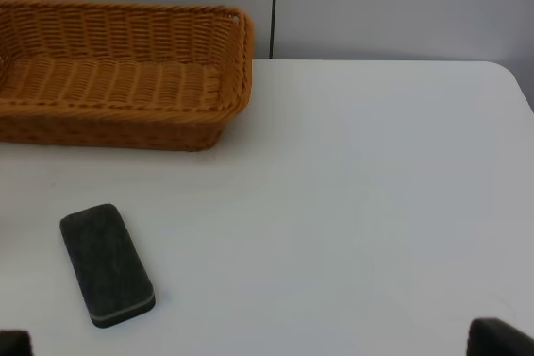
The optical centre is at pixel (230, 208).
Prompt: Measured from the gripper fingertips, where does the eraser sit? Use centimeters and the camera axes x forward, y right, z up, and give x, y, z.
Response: (32.7, -10.1, -1.3)

